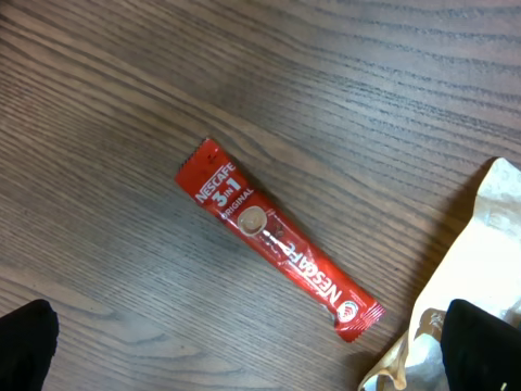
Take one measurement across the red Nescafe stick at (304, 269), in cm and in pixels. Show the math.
Actual span ≈ 15.7 cm
Edges: (190, 156), (366, 330)
Apparent span = √((366 - 190)² + (330 - 156)²) = 247 px
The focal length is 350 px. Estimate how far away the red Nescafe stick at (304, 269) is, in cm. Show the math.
Distance from the camera = focal length · actual span / apparent span = 350 · 15.7 / 247 = 22.2 cm
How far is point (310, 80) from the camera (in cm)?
19.7
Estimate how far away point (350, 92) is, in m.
0.197
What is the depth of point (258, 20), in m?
0.190
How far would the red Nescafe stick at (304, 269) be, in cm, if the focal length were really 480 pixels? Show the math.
Distance from the camera = focal length · actual span / apparent span = 480 · 15.7 / 247 = 30.5 cm
